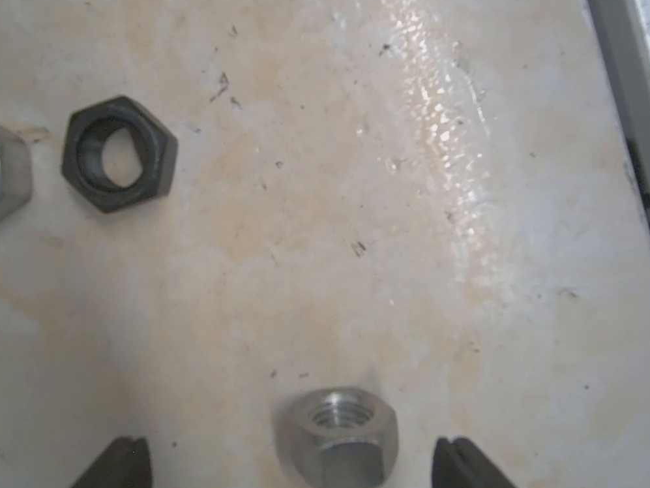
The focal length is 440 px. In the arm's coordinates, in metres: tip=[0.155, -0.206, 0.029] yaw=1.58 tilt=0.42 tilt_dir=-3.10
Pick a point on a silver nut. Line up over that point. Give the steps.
Silver nut: pixel (338, 442)
Going straight down, the gripper lands at: (279, 403)
Gap right in the picture ~ 0.013 m
Gap up in the picture ~ 0.002 m
Picture right, in the arm's axes = (cos(yaw), sin(yaw)) = (cos(1.58), sin(1.58)) = (-0.009, 1.000)
Picture up, in the arm's axes = (-sin(yaw), cos(yaw)) = (-1.000, -0.009)
Move = gap right * picture right + gap up * picture up = 0.013 * (-0.009, 1.000) + 0.002 * (-1.000, -0.009) = (-0.002, 0.013) m
Target = tip + move = (0.155, -0.206) + (-0.002, 0.013) = (0.153, -0.193) m
Distance to move = sqrt((-0.002)**2 + 0.013**2) = 0.013 m
Lined up before moving (within 0.02 m)? 0.013 < 0.02, so yes
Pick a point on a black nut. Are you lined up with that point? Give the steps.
Black nut: pixel (118, 154)
Going straight down, the gripper lands at: (279, 403)
Gap right in the picture ~ -0.041 m
Gap up in the picture ~ 0.061 m
Picture right, in the arm's axes = (cos(yaw), sin(yaw)) = (cos(1.58), sin(1.58)) = (-0.009, 1.000)
Picture up, in the arm's axes = (-sin(yaw), cos(yaw)) = (-1.000, -0.009)
Move = gap right * picture right + gap up * picture up = -0.041 * (-0.009, 1.000) + 0.061 * (-1.000, -0.009) = (-0.061, -0.042) m
Target = tip + move = (0.155, -0.206) + (-0.061, -0.042) = (0.094, -0.248) m
Distance to move = sqrt((-0.061)**2 + (-0.042)**2) = 0.074 m
Lined up (within 0.02 m)? 0.074 >= 0.02, so no
